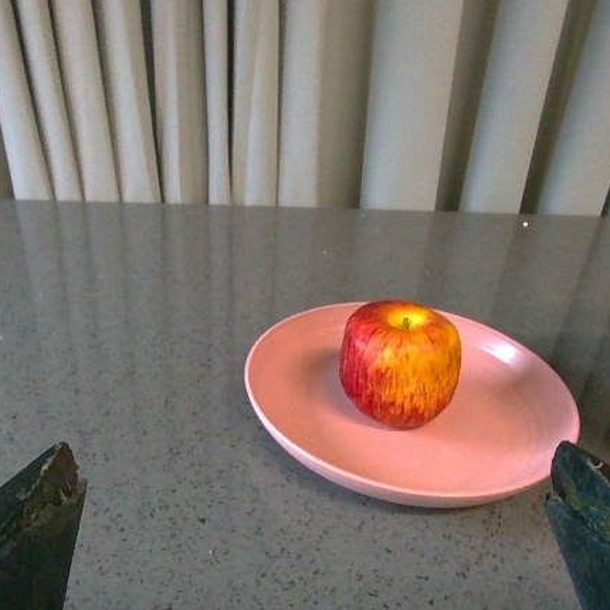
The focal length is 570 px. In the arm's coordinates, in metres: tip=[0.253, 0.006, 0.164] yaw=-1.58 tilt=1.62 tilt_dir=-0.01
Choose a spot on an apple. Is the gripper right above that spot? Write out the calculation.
Apple: pixel (402, 363)
Spot straight below the gripper: below the image
Offset right in the image ≈ 0.074 m
Offset up in the image ≈ 0.182 m
Image right, in the arm's axes = (cos(yaw), sin(yaw)) = (cos(-1.58), sin(-1.58)) = (-0.009, -1.000)
Image up, in the arm's axes = (-sin(yaw), cos(yaw)) = (1.000, -0.009)
Move = offset right × image right + offset up × image up = 0.074 × (-0.009, -1.000) + 0.182 × (1.000, -0.009) = (0.181, -0.076) m
Goal = tip + move = (0.253, 0.006) + (0.181, -0.076) = (0.434, -0.070) m
Distance to move = √(0.181² + (-0.076)²) = 0.196 m
Lined up (within 0.02 m)? 0.196 ≥ 0.02, so no
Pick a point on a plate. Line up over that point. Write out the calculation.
Plate: pixel (481, 457)
Spot straight below the gripper: below the image
Offset right in the image ≈ 0.124 m
Offset up in the image ≈ 0.169 m
Image right, in the arm's axes = (cos(yaw), sin(yaw)) = (cos(-1.58), sin(-1.58)) = (-0.009, -1.000)
Image up, in the arm's axes = (-sin(yaw), cos(yaw)) = (1.000, -0.009)
Move = offset right × image right + offset up × image up = 0.124 × (-0.009, -1.000) + 0.169 × (1.000, -0.009) = (0.168, -0.126) m
Goal = tip + move = (0.253, 0.006) + (0.168, -0.126) = (0.421, -0.120) m
Distance to move = √(0.168² + (-0.126)²) = 0.210 m
Lined up before moving (within 0.02 m)? 0.210 ≥ 0.02, so no
